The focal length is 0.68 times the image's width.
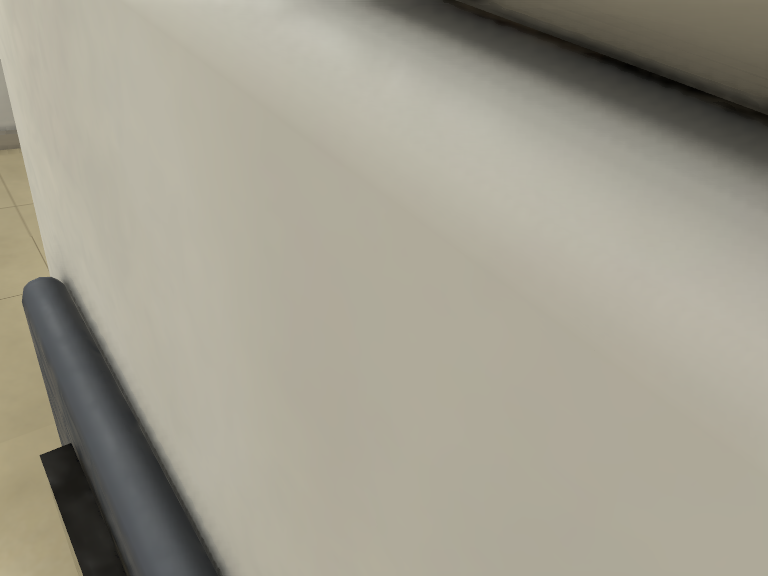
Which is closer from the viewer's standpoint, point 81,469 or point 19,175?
point 81,469

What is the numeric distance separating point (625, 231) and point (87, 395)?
0.396 metres

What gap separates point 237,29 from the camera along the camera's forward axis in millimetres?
138

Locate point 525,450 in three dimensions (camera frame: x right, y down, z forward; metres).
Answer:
(0.025, 0.029, 0.094)

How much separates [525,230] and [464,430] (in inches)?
1.71

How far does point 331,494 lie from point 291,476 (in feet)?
0.087

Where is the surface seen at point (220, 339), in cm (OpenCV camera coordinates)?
(-6.2, 1.9, 20.2)

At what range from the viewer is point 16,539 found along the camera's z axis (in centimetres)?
160.1

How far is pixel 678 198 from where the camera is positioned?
73 millimetres

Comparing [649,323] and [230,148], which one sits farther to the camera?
[230,148]

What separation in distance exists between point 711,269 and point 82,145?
31.1 centimetres

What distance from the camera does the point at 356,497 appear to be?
149 mm

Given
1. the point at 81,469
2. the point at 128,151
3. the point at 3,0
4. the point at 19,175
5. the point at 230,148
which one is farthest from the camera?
the point at 19,175

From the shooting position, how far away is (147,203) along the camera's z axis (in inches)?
8.93

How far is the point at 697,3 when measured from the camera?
0.220 feet

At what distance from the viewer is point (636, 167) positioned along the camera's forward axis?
78 mm

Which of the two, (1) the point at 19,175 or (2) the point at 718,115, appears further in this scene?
(1) the point at 19,175

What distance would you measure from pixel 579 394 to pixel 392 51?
2.97 inches

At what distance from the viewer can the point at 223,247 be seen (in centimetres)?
17.5

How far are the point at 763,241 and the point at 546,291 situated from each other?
0.028 metres

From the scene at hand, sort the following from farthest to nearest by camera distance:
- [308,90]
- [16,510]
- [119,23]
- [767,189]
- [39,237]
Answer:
[39,237] → [16,510] → [119,23] → [308,90] → [767,189]

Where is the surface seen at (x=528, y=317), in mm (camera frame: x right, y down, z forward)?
(23, 5, 86)

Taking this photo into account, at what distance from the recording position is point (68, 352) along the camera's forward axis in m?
0.403
